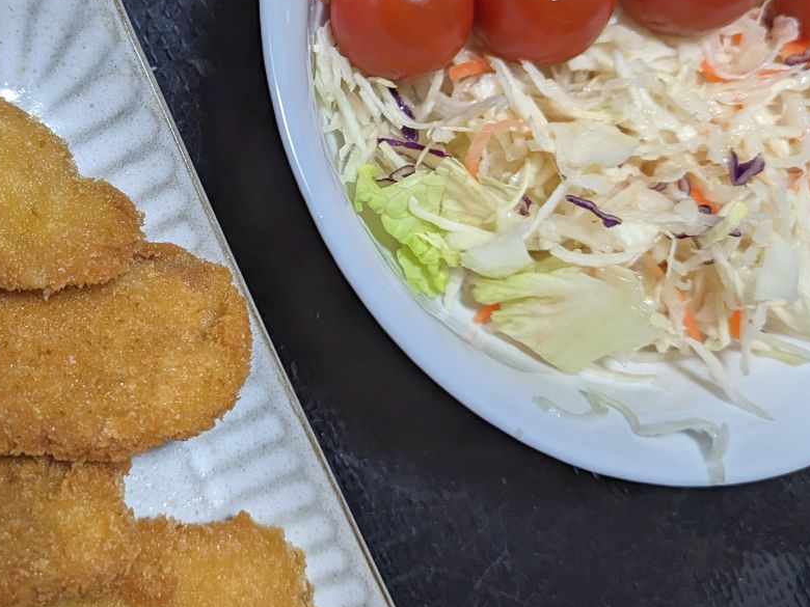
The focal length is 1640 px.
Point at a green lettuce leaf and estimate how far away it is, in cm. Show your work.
Location: (569, 313)
Edge pixels: (476, 300), (652, 323)
Size in the image = √((652 − 476)² + (323 − 300)²) = 177 px
Actual size ≈ 3.5 cm
Depth = focal length × actual size / size in the image = 1640 × 3.5 / 177 = 32.4 cm
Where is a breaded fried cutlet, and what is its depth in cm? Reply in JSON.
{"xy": [35, 364], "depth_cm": 27.8}
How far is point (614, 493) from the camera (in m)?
0.326
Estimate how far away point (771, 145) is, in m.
0.348
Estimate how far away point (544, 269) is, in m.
0.335
